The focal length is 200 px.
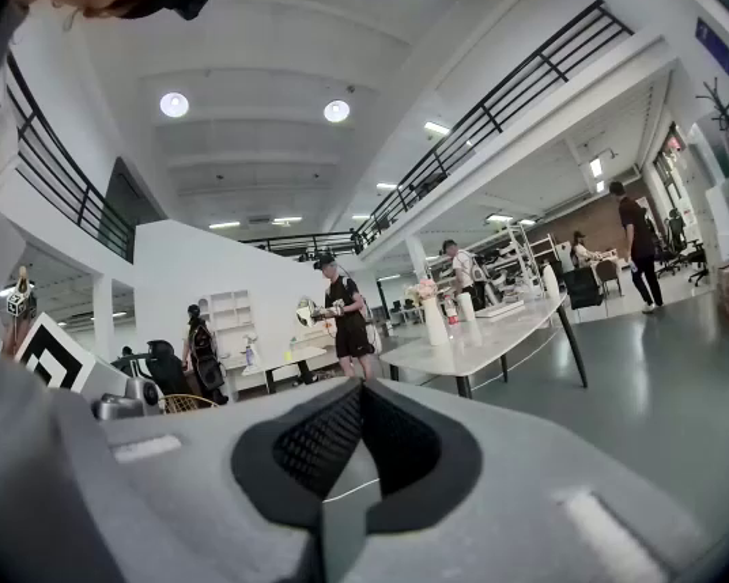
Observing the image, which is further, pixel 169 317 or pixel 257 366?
pixel 169 317

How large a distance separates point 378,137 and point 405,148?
1582mm

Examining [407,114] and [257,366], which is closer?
[257,366]

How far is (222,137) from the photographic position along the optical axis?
411.8 cm

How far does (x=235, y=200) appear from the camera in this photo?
675.5 centimetres

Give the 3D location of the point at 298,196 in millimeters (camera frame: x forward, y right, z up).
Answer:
(7768, -2730, 3928)

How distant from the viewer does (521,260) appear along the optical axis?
268.1 cm

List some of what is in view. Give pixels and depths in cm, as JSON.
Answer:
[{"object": "vase", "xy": [433, 318], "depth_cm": 103.3}]

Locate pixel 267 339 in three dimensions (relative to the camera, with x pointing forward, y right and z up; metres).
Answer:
(3.718, -1.866, -0.936)

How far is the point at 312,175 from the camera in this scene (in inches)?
268.97

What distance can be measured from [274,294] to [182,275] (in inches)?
73.10

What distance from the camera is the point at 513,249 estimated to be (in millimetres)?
3060

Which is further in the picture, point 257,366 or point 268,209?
point 268,209

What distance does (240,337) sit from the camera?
3503mm

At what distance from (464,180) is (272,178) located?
636.1 cm

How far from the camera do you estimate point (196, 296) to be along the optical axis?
320.8 centimetres

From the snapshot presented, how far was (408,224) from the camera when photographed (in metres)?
4.55

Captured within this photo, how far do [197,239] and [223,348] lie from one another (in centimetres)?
226.7
